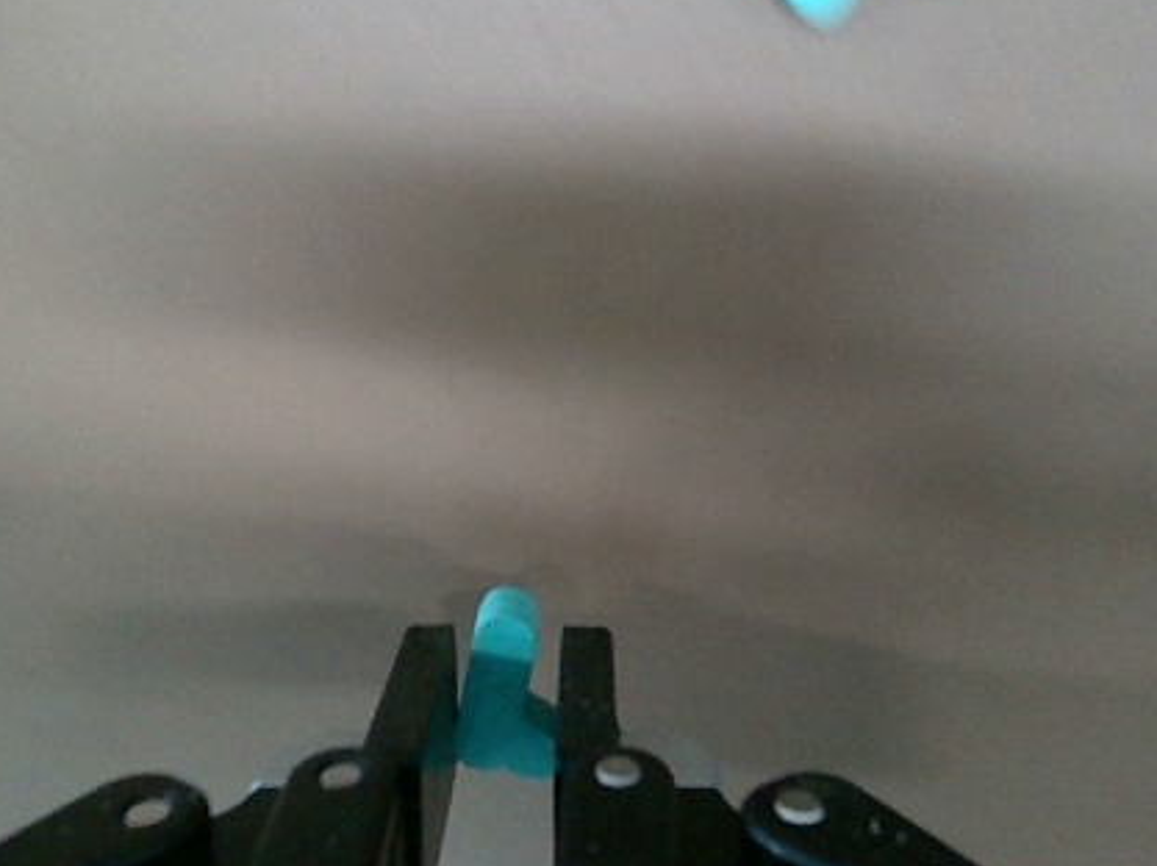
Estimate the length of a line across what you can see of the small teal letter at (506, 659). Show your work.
Actual size ≈ 2.5 cm
Edge pixels: (506, 587), (506, 773)
Size in pixels = 773 - 587 = 186 px
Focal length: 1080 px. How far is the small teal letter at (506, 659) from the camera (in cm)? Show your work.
Distance = focal length · actual size / size in pixels = 1080 · 2.5 / 186 = 14.5 cm
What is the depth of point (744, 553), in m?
0.169
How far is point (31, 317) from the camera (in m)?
0.163
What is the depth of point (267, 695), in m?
0.178
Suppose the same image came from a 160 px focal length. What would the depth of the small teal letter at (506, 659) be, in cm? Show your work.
Distance = focal length · actual size / size in pixels = 160 · 2.5 / 186 = 2.2 cm
